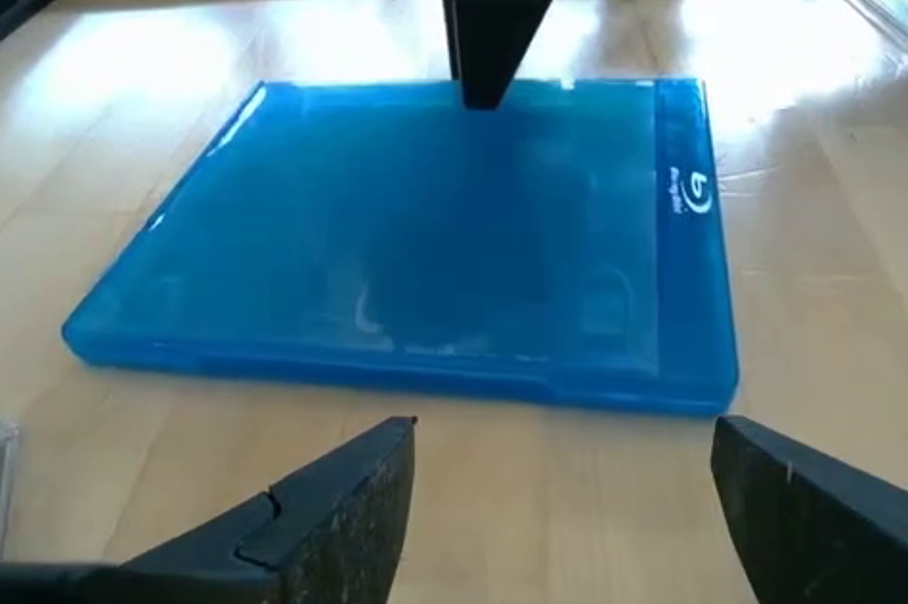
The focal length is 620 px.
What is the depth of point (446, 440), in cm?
14.3
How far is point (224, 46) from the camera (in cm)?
29.8
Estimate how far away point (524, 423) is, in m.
0.145
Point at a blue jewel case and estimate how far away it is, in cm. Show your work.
Location: (427, 236)
Opposite edges: (162, 202), (722, 249)
Size in pixels = sqrt((722 - 162)^2 + (249 - 202)^2) = 562 px
Actual size ≈ 17.4 cm
Distance from the camera = focal length * actual size / size in pixels = 620 * 17.4 / 562 = 19.2 cm
